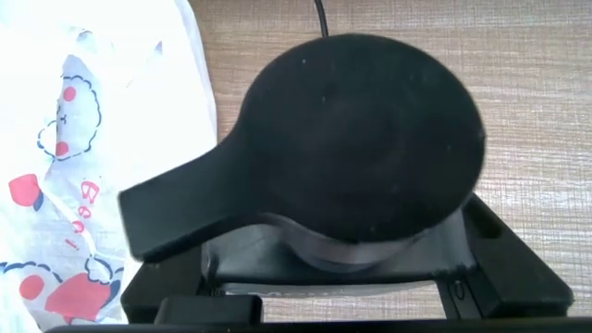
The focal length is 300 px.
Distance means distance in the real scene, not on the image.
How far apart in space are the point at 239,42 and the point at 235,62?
0.058ft

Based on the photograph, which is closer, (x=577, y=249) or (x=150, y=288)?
(x=150, y=288)

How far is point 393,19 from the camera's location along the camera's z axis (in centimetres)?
24.1

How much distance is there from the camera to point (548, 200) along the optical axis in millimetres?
207

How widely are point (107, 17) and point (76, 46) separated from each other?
0.110 feet

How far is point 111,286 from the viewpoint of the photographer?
0.688ft

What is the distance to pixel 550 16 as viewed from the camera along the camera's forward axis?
23.3cm

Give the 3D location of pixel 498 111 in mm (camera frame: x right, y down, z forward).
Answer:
(147, -39, 222)

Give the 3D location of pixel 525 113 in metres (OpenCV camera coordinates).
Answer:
(0.166, -0.037, 0.220)

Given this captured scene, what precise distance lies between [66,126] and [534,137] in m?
0.341

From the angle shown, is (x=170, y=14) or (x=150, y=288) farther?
(x=170, y=14)

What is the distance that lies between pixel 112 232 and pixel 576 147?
33.2cm

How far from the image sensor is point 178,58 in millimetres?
227

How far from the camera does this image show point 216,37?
248 mm

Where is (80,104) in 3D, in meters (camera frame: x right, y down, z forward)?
(-0.163, -0.046, 0.230)

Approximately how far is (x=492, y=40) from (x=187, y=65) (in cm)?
23.1

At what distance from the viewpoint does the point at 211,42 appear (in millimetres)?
247

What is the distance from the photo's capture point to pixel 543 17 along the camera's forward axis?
0.765 ft

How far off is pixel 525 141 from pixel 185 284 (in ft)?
0.793

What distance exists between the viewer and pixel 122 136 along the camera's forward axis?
0.736ft
